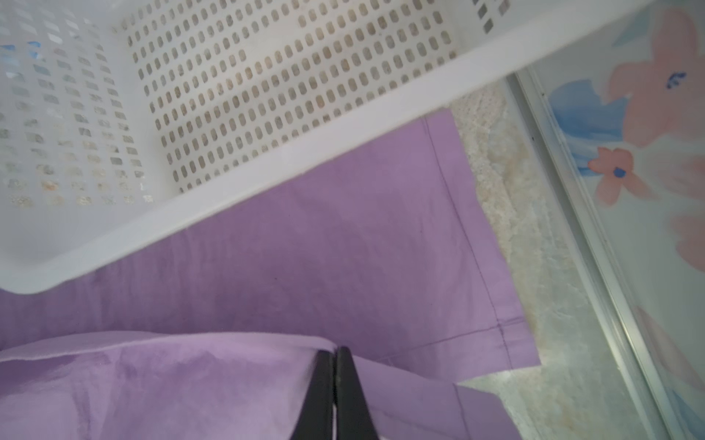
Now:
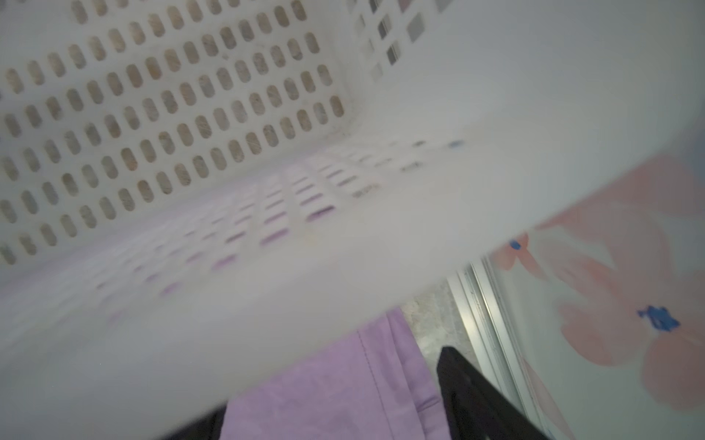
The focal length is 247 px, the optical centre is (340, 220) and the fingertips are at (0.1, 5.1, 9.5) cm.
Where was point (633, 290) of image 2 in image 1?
out of view
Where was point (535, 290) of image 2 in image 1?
[644, 214]
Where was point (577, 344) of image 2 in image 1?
[692, 258]
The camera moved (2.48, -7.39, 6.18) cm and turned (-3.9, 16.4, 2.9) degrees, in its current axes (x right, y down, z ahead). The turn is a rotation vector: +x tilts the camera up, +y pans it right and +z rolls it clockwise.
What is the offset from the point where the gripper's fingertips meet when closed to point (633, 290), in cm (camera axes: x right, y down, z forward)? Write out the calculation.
Match in image 1: out of view, so can't triangulate
Estimated depth ≈ 11.7 cm
Right of the camera ≈ 13.9 cm
Down from the camera ≈ 3.1 cm
Offset = (right, down, depth) - fingertips = (13.9, 3.1, 11.7) - (0.1, 5.1, 9.5) = (13.8, -2.0, 2.2) cm
Between the fingers? no
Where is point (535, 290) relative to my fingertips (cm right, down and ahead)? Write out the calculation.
Match in image 1: (644, 214)
Lens distortion: small
Corrected for the turn = (644, 214) rotated by (3.9, -16.4, -2.9) degrees = (510, 190)
Parallax in y = 190 - 290 = -100 px
Pixels from centre = 190 - 220 = -30 px
Depth = (focal length · move down - pixels from centre · move ahead) / parallax = (247 · (-7.39) - (-30) · 6.18) / (-100) = (-1825.33 - (-185.4)) / (-100) = -1639.93 / (-100) = 16.4 cm
Right of the camera ≈ 13.0 cm
Down from the camera ≈ 4.4 cm
Offset = (right, down, depth) - fingertips = (13.0, 4.4, 16.4) - (0.1, 5.1, 9.5) = (12.9, -0.7, 6.9) cm
Between the fingers? no
